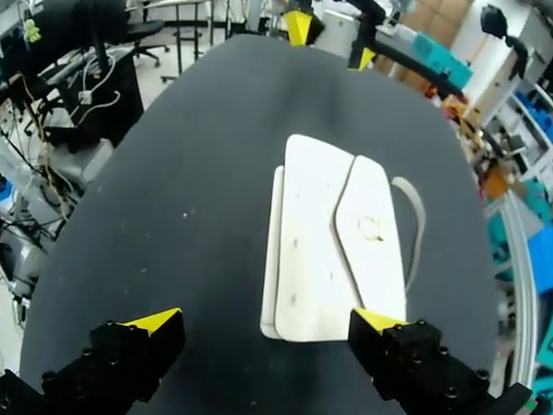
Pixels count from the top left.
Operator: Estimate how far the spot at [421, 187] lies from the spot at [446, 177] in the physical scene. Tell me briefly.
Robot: Approximately 4.5 inches.
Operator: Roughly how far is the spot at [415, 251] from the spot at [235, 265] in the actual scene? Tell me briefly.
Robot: That's roughly 9.3 inches.
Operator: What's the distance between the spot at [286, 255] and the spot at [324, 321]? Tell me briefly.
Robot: Approximately 2.3 inches.
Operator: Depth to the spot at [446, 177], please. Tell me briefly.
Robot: About 15.0 inches from the camera.
